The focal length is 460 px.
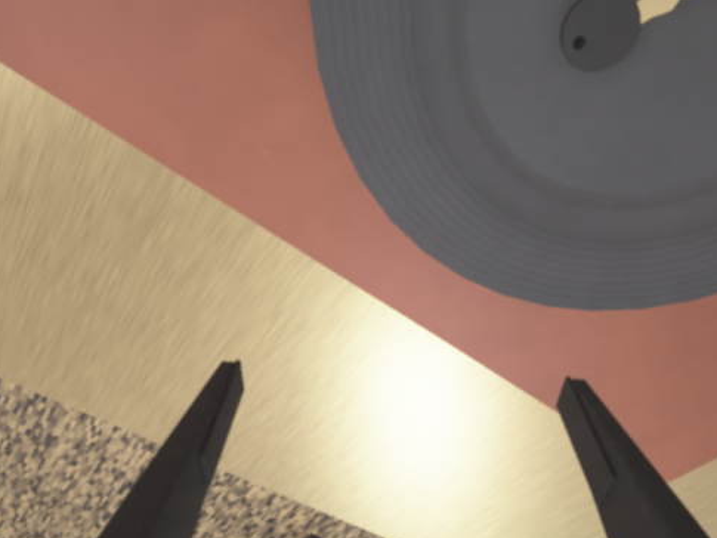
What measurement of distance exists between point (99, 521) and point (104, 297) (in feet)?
5.589

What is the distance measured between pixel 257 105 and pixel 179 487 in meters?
0.120

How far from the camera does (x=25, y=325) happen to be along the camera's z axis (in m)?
0.226

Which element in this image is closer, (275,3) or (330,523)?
(275,3)

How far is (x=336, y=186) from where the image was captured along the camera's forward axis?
0.579 feet

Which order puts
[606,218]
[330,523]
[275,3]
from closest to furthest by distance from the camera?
1. [275,3]
2. [606,218]
3. [330,523]

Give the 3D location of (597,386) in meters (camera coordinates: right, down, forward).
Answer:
(0.119, 0.058, 0.228)

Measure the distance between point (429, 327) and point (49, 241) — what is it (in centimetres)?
16.8

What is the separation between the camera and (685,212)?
0.546 ft

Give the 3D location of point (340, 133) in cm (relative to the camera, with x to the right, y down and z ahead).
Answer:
(-0.6, -4.4, 15.0)

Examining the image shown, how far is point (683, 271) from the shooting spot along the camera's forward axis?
174 millimetres

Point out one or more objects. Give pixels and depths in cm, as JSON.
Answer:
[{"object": "key", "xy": [624, 15], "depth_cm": 13.3}, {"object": "plate", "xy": [569, 147], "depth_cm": 15.9}]

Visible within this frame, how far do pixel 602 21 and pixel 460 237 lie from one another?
80 millimetres

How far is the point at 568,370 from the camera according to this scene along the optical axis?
8.78 inches

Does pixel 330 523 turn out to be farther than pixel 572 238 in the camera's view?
Yes

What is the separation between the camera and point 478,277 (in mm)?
179

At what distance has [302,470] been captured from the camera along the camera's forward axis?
0.918 ft

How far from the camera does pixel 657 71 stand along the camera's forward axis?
144mm
